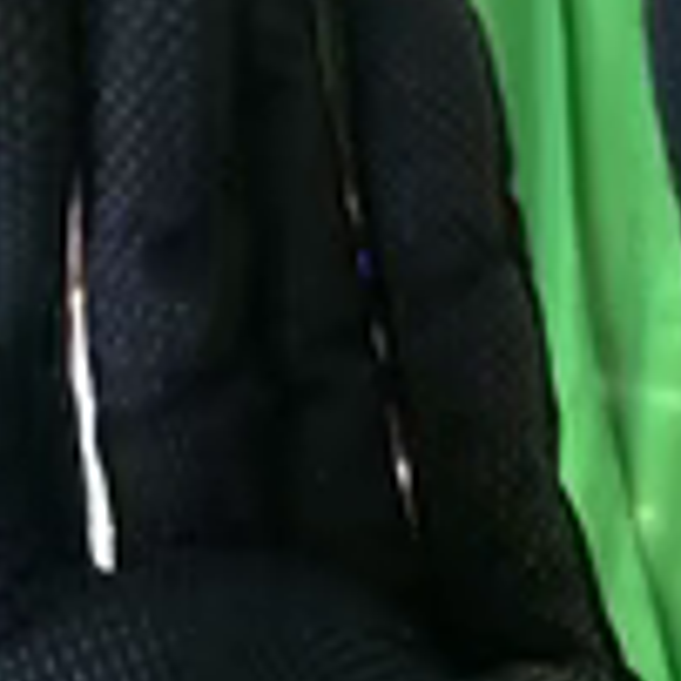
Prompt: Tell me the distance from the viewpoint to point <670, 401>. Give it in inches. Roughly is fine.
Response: 51 inches.

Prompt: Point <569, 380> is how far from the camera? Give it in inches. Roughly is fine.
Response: 54 inches.

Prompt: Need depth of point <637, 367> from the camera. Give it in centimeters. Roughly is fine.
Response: 132 centimeters.

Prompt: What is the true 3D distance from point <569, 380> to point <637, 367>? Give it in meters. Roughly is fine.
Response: 0.11 meters.

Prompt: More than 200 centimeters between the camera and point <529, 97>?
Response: No.

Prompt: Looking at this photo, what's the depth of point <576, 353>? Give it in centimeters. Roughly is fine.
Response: 136 centimeters.

